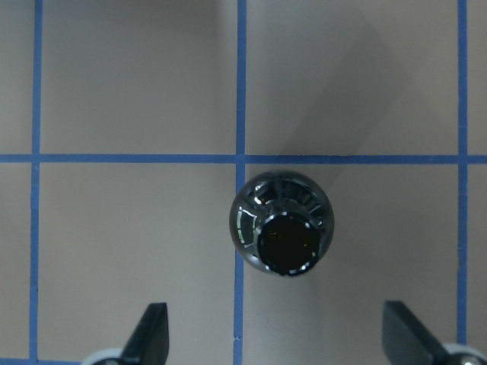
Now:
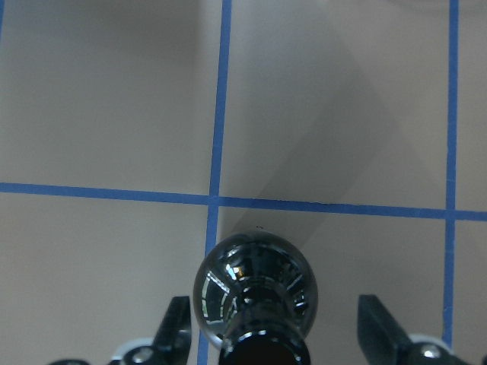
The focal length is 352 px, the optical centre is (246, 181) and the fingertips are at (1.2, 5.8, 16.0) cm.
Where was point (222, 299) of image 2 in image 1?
[253, 223]
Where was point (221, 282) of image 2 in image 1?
[251, 211]
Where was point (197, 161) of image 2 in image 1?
[223, 124]
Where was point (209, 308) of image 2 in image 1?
[244, 235]
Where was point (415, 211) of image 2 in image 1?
[428, 157]
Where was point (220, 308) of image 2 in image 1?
[252, 232]
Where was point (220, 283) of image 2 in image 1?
[250, 212]
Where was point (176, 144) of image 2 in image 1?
[203, 109]
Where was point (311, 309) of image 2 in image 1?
[327, 233]
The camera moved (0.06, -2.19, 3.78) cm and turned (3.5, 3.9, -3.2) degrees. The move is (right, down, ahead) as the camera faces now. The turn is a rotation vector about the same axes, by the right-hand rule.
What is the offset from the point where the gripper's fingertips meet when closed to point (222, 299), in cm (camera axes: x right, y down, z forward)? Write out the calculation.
In image 1: (253, 223)
Lens distortion: small
Without the rotation = (253, 223) rotated by (-3.5, -3.9, 3.2) degrees = (226, 245)
Parallax in y = 245 - 299 = -54 px
Pixels from centre = 245 - 181 = 64 px
Depth = (focal length × move down - pixels from centre × move ahead) / parallax = (352 × (-2.19) - 64 × 3.78) / (-54) = (-770.88 - 241.92) / (-54) = -1012.8 / (-54) = 18.8 cm
Right of the camera = (x - centre x) × depth / focal length = (222 - 246) × 18.8 / 352 = -1.3 cm
Down from the camera = (y - centre y) × depth / focal length = (299 - 181) × 18.8 / 352 = 6.3 cm
From the fingertips = (right, down, depth) - fingertips = (-1.3, 6.3, 18.8) - (1.2, 5.8, 16.0) = (-2.5, 0.5, 2.8) cm
Would the fingertips close on that exact spot? no
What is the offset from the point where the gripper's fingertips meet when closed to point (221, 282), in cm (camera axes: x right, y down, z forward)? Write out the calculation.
In image 1: (251, 211)
Lens distortion: small
Without the rotation = (251, 211) rotated by (-3.5, -3.9, 3.2) degrees = (225, 232)
Parallax in y = 232 - 282 = -50 px
Pixels from centre = 232 - 181 = 51 px
Depth = (focal length × move down - pixels from centre × move ahead) / parallax = (352 × (-2.19) - 51 × 3.78) / (-50) = (-770.88 - 192.78) / (-50) = -963.66 / (-50) = 19.3 cm
Right of the camera = (x - centre x) × depth / focal length = (221 - 246) × 19.3 / 352 = -1.4 cm
Down from the camera = (y - centre y) × depth / focal length = (282 - 181) × 19.3 / 352 = 5.5 cm
From the fingertips = (right, down, depth) - fingertips = (-1.4, 5.5, 19.3) - (1.2, 5.8, 16.0) = (-2.6, -0.3, 3.3) cm
Would the fingertips close on that exact spot? no
